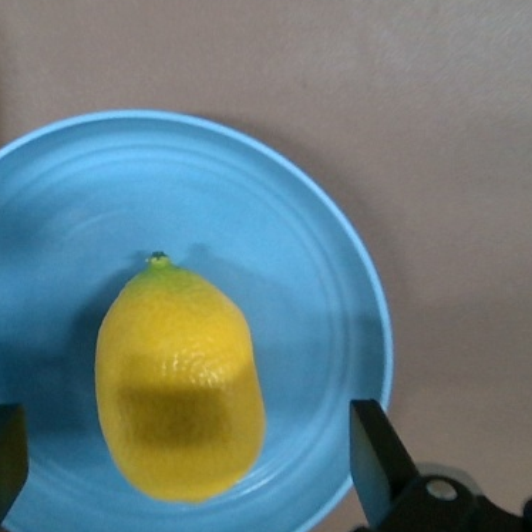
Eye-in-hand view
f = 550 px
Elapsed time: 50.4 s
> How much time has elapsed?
The elapsed time is 50.4 seconds.
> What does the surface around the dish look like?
It is a plain, smooth brownish surface.
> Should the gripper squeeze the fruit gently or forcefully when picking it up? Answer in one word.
Gently
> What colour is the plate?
Light blue
> I need the distance from the fingertips to the lemon located at [179, 380]. Give it in inches.
The lemon located at [179, 380] is 0.5 inches away.
